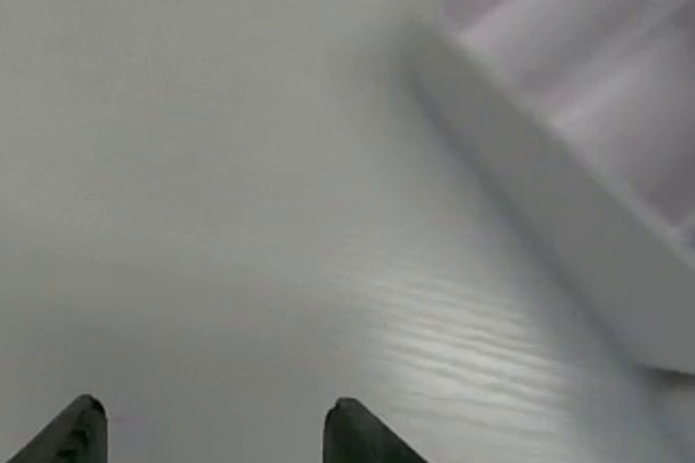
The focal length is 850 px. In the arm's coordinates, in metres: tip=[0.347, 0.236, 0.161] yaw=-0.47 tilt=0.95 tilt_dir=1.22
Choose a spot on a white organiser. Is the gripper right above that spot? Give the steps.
White organiser: at (689, 128)
Where the gripper would land: (292, 389)
Gap right in the picture ≈ 0.144 m
Gap up in the picture ≈ 0.093 m
Picture right, in the arm's axes = (cos(yaw), sin(yaw)) = (cos(-0.47), sin(-0.47)) = (0.892, -0.453)
Picture up, in the arm's axes = (-sin(yaw), cos(yaw)) = (0.453, 0.892)
Move = gap right × picture right + gap up × picture up = 0.144 × (0.892, -0.453) + 0.093 × (0.453, 0.892) = (0.171, 0.018) m
New position = tip + move = (0.347, 0.236) + (0.171, 0.018) = (0.518, 0.254) m
Distance to move = √(0.171² + 0.018²) = 0.172 m
Lined up (within 0.02 m)? 0.172 ≥ 0.02, so no
